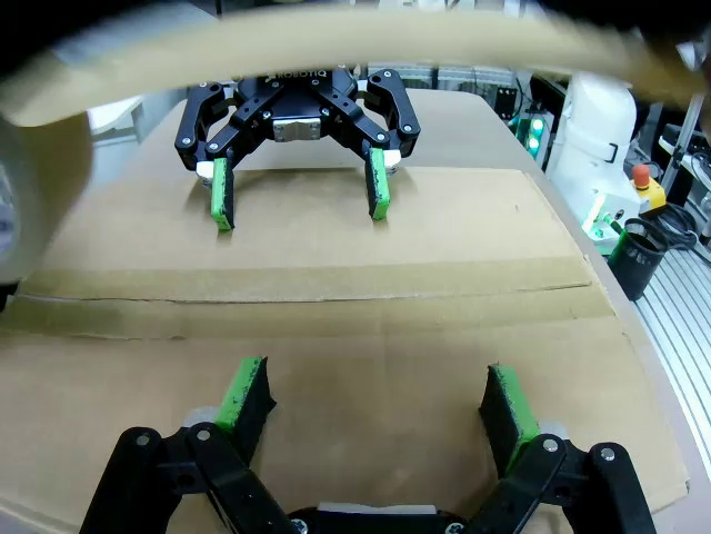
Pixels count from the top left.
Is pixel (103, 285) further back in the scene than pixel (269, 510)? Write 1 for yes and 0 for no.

1

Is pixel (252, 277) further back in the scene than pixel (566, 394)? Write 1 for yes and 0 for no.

1

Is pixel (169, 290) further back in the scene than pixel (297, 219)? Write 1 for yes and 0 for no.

0

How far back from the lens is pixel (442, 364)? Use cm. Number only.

16.4

